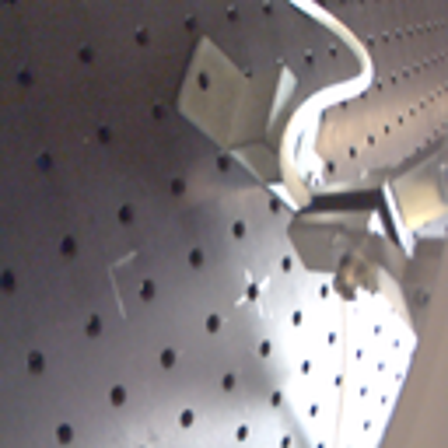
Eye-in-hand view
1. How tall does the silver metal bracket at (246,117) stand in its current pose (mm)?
29 mm.
